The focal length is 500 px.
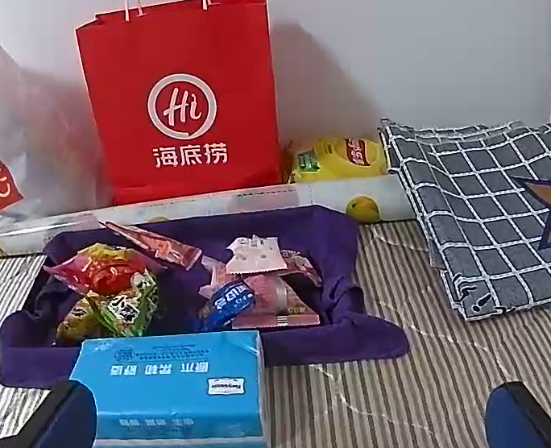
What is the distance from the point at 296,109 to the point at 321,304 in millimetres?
347

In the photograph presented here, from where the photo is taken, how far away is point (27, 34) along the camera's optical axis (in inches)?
24.80

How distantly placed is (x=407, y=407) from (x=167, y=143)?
16.44 inches

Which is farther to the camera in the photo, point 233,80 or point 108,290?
point 233,80

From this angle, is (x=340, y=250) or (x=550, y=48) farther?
(x=550, y=48)

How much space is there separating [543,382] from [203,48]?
0.494 meters

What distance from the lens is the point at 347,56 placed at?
67.4 cm

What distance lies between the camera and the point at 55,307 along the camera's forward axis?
0.510m

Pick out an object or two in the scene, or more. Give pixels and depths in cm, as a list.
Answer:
- red paper bag (183, 99): 57.5 cm
- purple cloth (348, 333): 41.8 cm
- blue tissue pack (175, 393): 34.1 cm
- folded checked cloth (509, 212): 54.2 cm
- yellow packet (340, 159): 67.2 cm

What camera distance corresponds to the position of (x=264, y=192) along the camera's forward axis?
600 mm

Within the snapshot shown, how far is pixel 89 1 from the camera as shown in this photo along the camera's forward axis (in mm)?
614

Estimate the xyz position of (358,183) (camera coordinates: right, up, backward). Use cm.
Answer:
(10.3, 5.1, -60.6)

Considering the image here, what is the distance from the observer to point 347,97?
2.314 feet

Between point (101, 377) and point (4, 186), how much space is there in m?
0.360

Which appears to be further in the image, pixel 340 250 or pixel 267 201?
pixel 267 201

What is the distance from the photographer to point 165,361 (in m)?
0.367

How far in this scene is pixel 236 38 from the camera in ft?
1.736

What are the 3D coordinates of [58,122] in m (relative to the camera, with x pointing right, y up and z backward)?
(-0.293, 0.138, -0.615)
